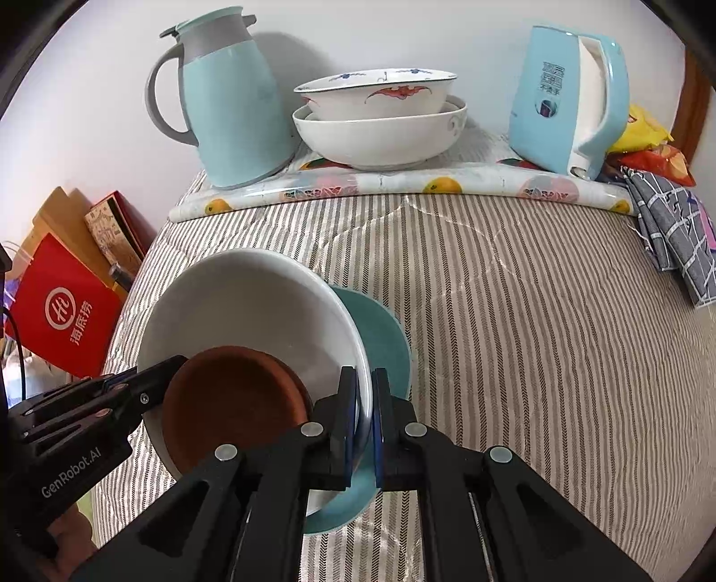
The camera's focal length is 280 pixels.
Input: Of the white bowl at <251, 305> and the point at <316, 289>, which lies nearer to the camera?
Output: The point at <316, 289>
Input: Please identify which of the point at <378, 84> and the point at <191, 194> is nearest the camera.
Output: The point at <378, 84>
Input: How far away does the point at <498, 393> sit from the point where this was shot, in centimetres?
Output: 15.7 centimetres
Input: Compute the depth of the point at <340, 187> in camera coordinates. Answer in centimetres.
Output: 25.1 centimetres
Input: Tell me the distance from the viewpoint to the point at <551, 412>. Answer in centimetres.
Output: 14.3 centimetres
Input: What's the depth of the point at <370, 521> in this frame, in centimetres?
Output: 12.6 centimetres
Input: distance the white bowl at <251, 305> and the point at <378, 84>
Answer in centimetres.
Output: 19.8 centimetres
